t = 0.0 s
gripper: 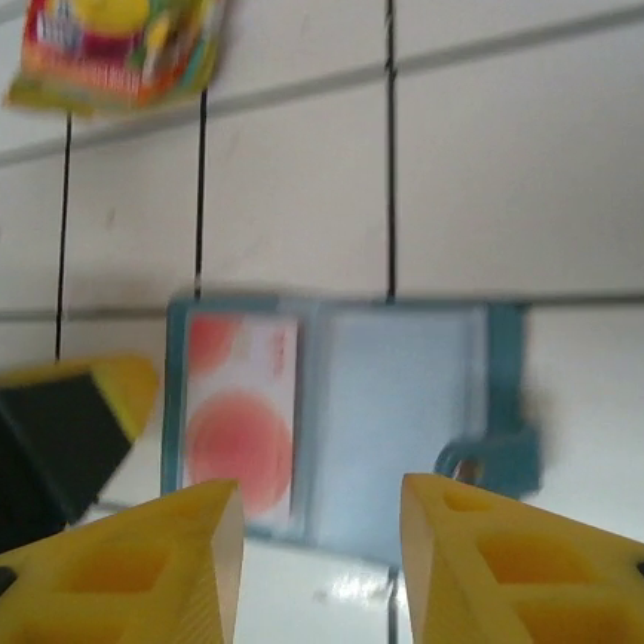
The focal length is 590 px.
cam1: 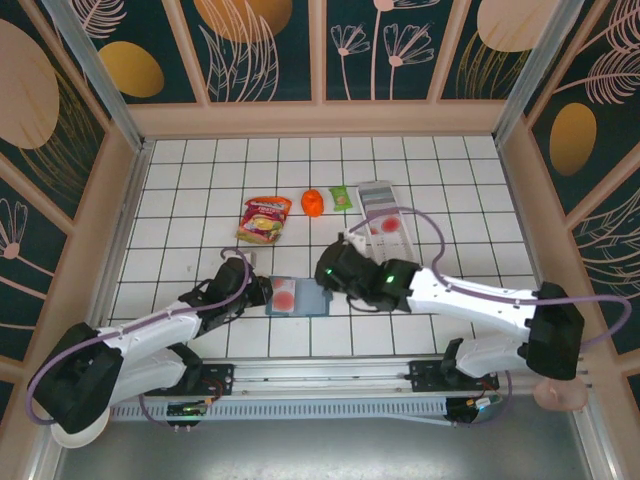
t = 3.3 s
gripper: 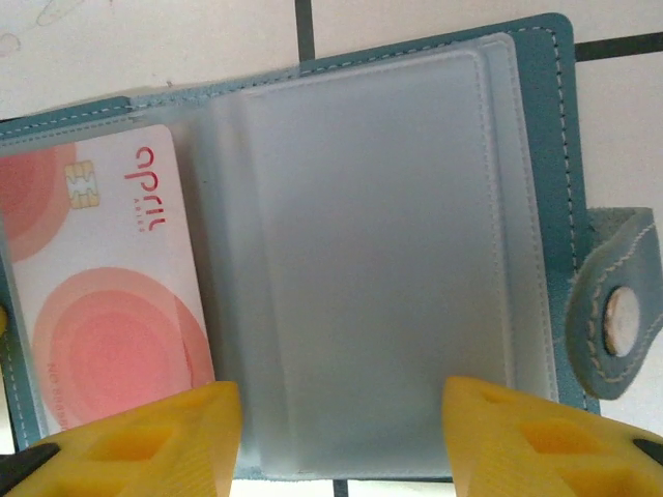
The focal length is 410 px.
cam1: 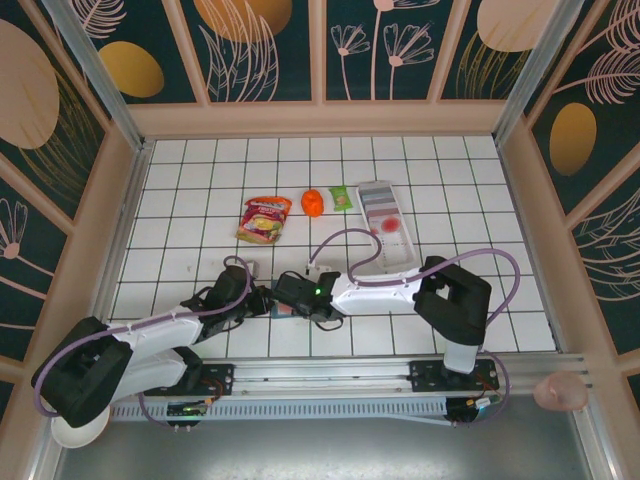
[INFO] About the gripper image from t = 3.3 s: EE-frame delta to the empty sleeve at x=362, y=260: Right by 0.5 cm; up by 2.8 cm; forward by 1.7 cm.
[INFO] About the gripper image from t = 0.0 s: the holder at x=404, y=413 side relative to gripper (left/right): Right.
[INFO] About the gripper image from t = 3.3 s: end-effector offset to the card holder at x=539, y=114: Right by 4.4 cm; up by 6.0 cm; forward by 2.6 cm.
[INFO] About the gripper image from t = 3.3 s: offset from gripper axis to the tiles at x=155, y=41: Left by 4.8 cm; up by 7.4 cm.
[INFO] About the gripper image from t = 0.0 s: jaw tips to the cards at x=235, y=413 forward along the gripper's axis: 14.6 cm.
